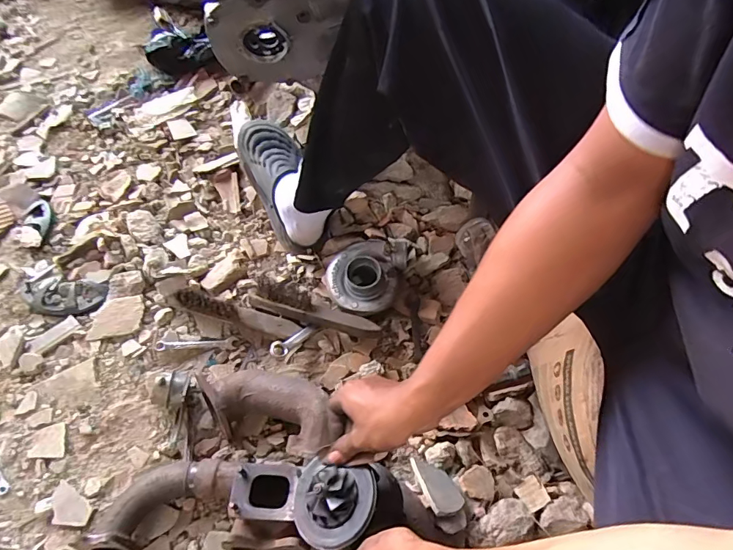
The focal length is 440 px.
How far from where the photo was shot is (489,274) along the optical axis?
36.2cm

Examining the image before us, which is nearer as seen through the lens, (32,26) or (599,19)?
(599,19)

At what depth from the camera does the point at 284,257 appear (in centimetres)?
81.2

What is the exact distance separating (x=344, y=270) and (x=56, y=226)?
0.54 meters

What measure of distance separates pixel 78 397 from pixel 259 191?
43.6 centimetres

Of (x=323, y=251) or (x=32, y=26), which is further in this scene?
(x=32, y=26)

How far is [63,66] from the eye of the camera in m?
1.00

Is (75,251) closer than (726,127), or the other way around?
(726,127)

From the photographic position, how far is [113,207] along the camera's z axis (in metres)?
0.83

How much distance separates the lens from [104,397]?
0.67 metres

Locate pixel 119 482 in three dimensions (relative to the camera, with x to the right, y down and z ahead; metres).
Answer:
(-0.345, 0.290, 0.617)

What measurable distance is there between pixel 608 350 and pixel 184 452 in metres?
0.58

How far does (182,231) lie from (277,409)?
1.329 feet

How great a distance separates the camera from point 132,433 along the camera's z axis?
65.2 centimetres

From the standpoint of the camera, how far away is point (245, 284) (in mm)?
776

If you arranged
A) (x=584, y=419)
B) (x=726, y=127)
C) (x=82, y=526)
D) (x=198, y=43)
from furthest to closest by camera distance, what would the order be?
1. (x=198, y=43)
2. (x=82, y=526)
3. (x=584, y=419)
4. (x=726, y=127)

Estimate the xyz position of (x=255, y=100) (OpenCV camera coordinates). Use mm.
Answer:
(-242, -380, 958)

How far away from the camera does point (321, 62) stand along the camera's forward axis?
734 millimetres

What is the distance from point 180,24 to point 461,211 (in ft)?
2.81

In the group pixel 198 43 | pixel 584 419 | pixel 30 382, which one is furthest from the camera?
pixel 198 43

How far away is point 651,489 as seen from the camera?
0.30 metres

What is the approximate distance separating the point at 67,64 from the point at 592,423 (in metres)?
1.25

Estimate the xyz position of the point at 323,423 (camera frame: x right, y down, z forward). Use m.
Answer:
(-0.057, 0.197, 0.585)
